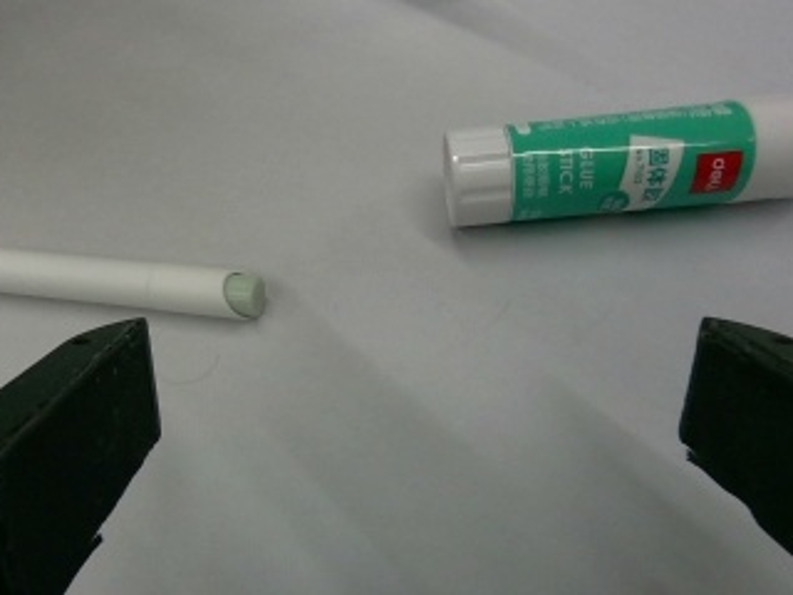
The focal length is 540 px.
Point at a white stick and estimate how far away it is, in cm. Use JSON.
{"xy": [55, 276], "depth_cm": 14.3}
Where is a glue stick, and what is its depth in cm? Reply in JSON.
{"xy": [655, 157], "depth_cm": 12.7}
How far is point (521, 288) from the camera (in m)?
0.138
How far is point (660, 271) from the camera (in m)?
0.137
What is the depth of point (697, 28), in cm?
18.1
